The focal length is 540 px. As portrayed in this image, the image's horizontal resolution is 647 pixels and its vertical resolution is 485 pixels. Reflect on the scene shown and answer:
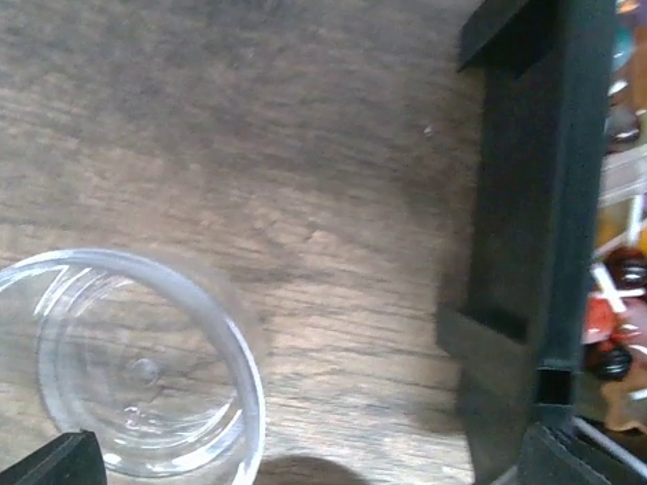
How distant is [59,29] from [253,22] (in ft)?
0.212

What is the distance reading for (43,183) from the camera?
17.8 cm

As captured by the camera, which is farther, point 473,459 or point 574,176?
point 473,459

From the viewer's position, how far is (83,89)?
17.8 cm

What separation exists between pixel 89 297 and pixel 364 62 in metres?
0.122

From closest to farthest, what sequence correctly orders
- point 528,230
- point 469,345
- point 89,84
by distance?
point 528,230, point 469,345, point 89,84

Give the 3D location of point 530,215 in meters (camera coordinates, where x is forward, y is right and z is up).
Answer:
(0.125, 0.048, 0.006)

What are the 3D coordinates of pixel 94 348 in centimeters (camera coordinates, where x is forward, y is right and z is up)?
(17.9, -7.8, -3.6)

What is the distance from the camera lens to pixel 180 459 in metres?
0.180

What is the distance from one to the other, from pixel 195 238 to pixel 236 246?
1.4cm

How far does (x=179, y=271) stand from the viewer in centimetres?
18.0

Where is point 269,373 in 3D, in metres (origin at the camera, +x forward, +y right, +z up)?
(0.181, -0.018, -0.044)

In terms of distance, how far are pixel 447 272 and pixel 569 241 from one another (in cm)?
8.0

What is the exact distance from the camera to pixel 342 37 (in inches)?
7.17

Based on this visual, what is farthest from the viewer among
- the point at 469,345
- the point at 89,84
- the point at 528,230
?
the point at 89,84

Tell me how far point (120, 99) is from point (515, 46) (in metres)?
0.124

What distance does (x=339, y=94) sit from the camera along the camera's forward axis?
0.597ft

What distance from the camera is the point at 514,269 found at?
5.37 inches

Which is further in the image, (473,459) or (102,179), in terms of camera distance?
(102,179)

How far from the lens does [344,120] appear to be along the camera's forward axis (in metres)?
0.182

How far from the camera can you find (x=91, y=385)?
0.179 m

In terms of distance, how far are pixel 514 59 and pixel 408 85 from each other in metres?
0.037

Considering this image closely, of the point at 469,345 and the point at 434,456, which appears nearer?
the point at 469,345
